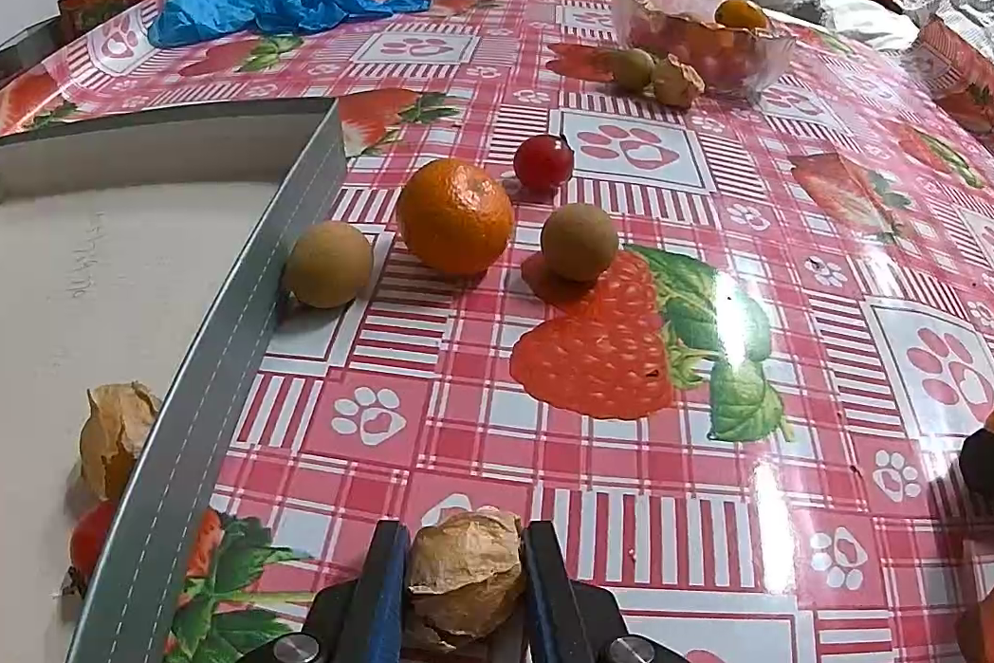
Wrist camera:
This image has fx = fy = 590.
the peeled fruit @ (330, 261)_width (centimeters):
2.5
proximity winner the tomato @ (542, 162) vs the blue cloth @ (199, 12):
tomato
